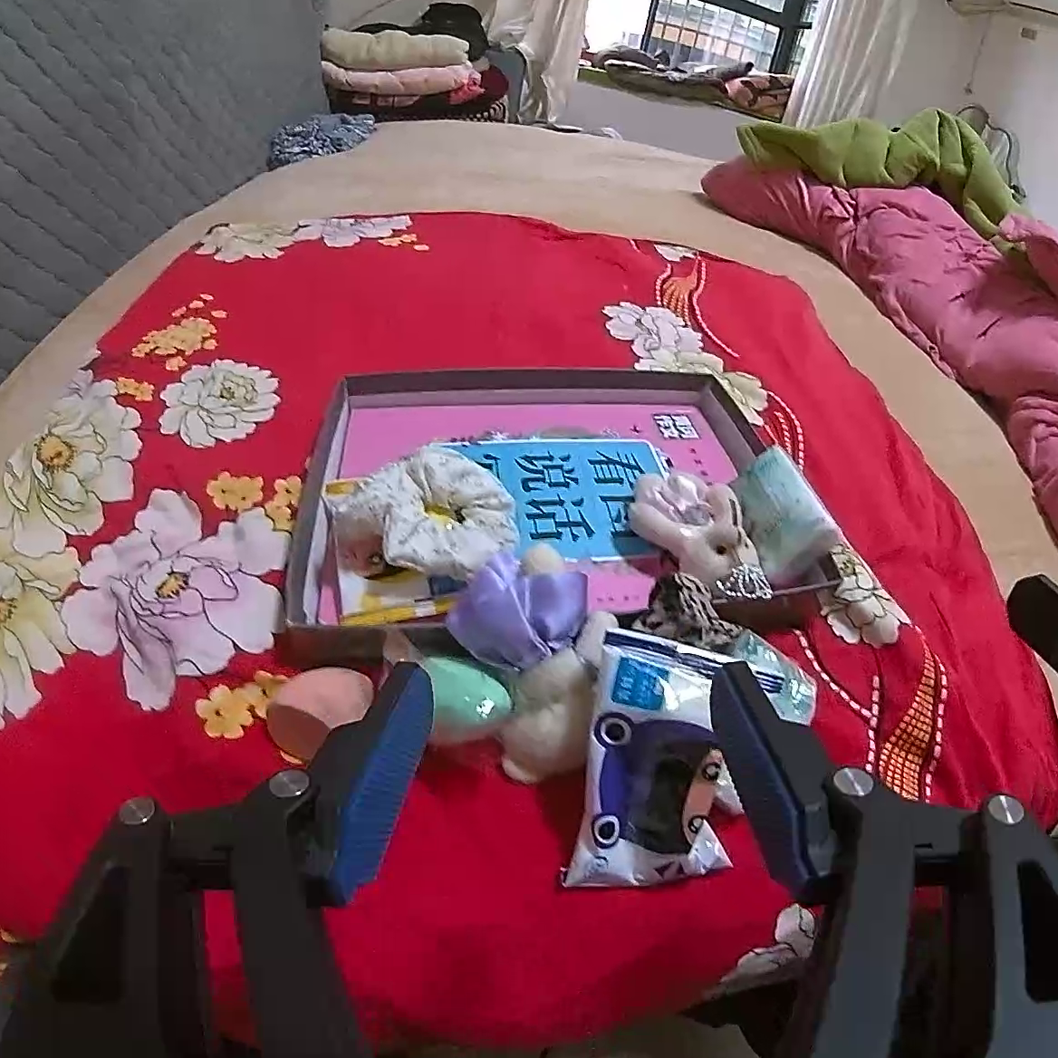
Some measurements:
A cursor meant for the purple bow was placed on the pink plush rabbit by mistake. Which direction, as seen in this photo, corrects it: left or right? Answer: left
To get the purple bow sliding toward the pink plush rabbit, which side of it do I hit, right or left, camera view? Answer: left
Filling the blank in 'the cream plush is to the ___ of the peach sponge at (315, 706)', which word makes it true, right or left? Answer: right
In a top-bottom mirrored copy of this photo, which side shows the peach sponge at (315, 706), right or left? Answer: left
